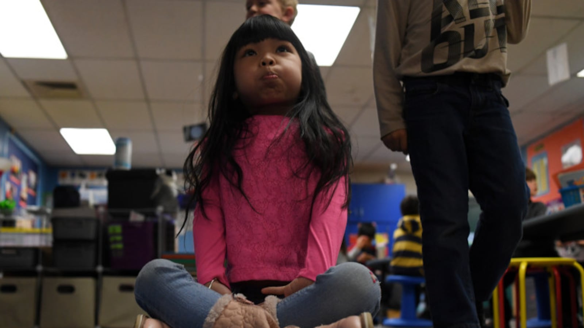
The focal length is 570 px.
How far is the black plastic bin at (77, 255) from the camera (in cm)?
380.7
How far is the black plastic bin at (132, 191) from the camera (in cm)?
388.3
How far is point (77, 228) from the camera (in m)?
3.789
